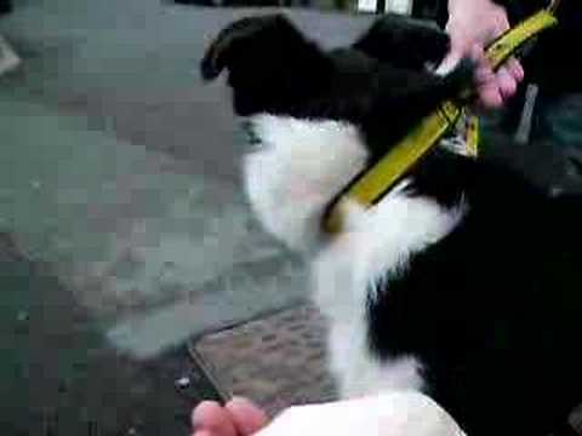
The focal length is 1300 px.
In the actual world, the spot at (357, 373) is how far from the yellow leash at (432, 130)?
Around 0.8 feet
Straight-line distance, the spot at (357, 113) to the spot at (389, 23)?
Around 0.5 feet
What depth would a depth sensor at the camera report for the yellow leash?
Around 3.9 feet
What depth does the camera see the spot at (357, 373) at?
Around 4.1 feet
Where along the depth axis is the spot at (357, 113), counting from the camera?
Around 4.0 feet
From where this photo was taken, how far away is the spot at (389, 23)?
Around 4.3 feet
